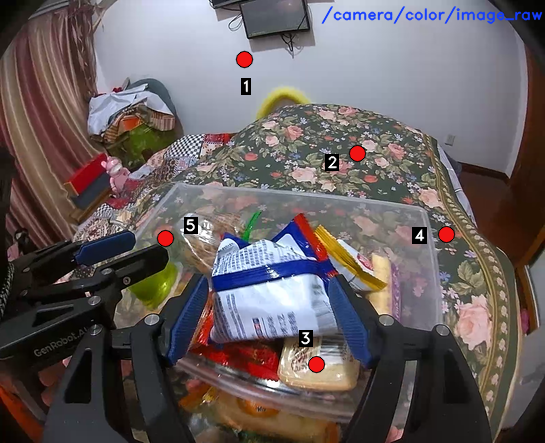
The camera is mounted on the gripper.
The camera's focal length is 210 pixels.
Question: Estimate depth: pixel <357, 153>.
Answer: 42.6 cm

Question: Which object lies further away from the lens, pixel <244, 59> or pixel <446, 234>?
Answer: Pixel <244, 59>

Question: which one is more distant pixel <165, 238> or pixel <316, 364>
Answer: Pixel <165, 238>

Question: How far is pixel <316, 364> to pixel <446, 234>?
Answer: 26.6 cm

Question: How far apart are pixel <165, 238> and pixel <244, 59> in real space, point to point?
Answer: 140.8 cm

